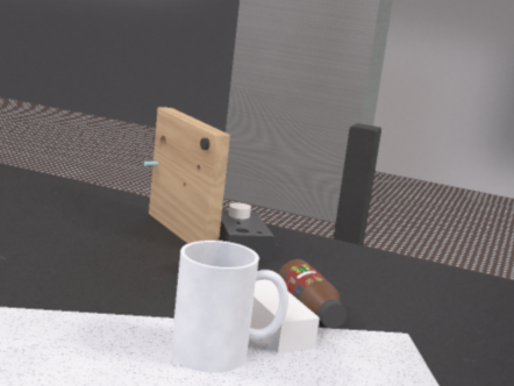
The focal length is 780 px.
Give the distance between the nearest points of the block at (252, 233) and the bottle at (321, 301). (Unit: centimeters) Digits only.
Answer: 11
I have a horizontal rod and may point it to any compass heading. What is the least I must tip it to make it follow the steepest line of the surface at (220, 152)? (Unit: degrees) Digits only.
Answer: 90
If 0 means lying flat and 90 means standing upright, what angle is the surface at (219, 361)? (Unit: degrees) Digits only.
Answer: 90
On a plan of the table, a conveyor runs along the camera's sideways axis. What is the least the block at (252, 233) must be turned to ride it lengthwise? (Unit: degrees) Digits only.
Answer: 77
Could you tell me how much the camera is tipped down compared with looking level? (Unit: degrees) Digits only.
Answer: 15
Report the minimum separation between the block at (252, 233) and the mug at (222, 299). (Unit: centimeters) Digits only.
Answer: 24
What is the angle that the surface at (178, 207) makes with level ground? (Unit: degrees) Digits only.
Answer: 90
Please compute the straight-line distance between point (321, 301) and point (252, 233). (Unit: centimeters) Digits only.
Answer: 23
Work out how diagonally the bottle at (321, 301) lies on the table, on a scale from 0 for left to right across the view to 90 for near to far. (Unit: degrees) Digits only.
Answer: 69
